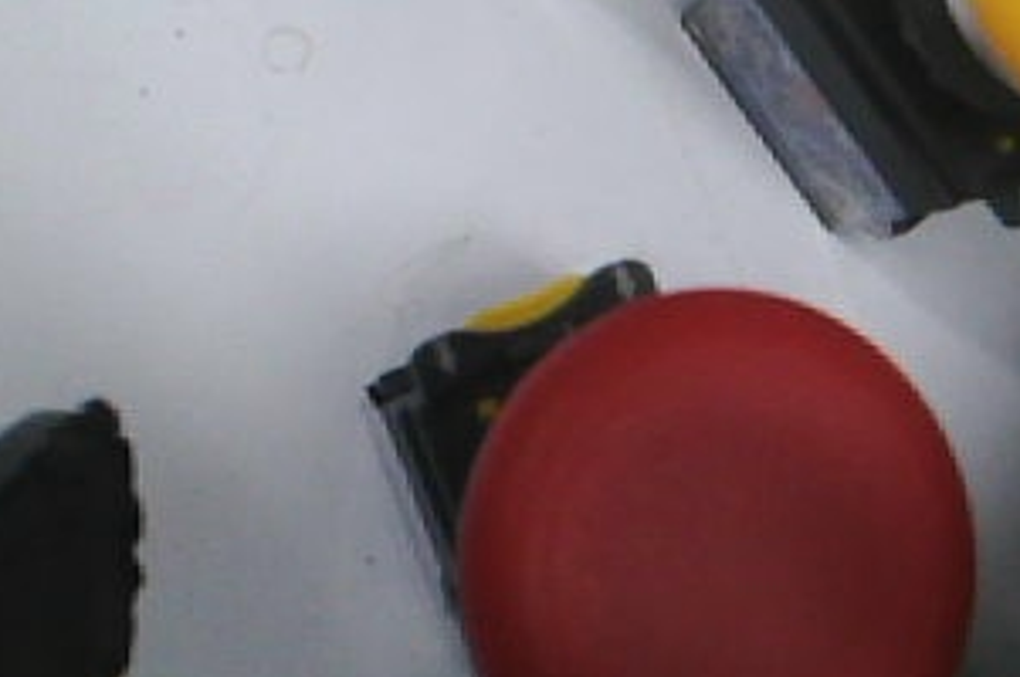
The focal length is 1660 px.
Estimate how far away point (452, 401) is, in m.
0.153
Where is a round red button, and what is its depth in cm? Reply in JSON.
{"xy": [713, 519], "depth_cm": 11.8}
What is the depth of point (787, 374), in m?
0.121
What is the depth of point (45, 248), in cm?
18.1
